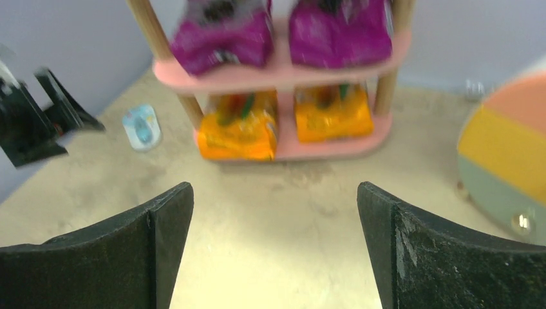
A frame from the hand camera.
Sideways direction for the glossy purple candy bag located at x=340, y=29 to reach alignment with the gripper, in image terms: left.
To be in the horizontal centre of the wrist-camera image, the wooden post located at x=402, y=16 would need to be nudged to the left.
